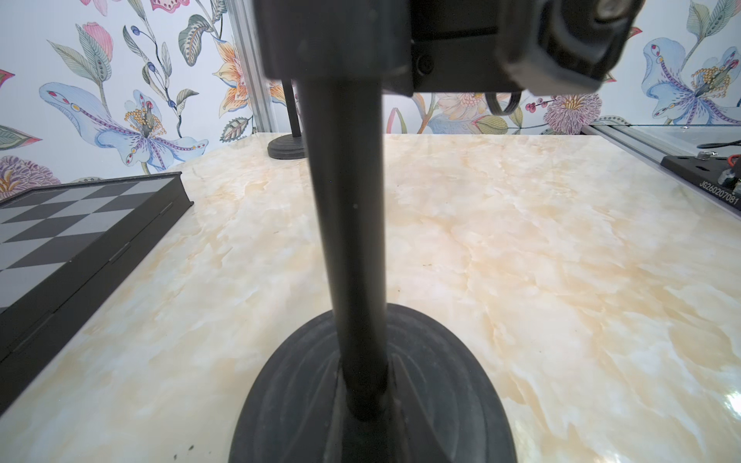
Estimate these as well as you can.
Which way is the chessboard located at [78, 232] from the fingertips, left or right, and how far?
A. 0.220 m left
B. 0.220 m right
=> A
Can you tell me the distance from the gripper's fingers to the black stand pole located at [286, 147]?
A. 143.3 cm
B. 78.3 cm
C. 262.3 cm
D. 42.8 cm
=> D
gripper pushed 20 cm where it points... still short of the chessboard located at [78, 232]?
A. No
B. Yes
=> A
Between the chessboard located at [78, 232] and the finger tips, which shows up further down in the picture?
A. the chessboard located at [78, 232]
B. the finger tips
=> B
